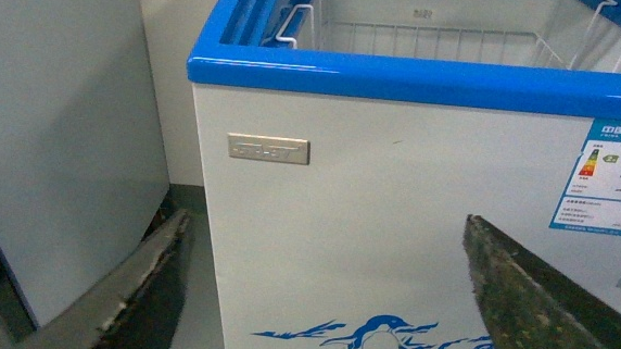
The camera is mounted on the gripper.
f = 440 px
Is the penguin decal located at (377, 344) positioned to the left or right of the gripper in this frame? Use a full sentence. Relative to the end effector, the penguin decal located at (377, 344) falls on the right.
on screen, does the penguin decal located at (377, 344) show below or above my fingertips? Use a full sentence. In the camera image, the penguin decal located at (377, 344) is below the fingertips.
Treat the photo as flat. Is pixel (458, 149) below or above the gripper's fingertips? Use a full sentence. In the photo, pixel (458, 149) is above the gripper's fingertips.
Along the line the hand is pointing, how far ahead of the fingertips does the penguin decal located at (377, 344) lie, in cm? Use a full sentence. Measured along the approach axis, the fingertips are short of the penguin decal located at (377, 344) by 21.4 cm.
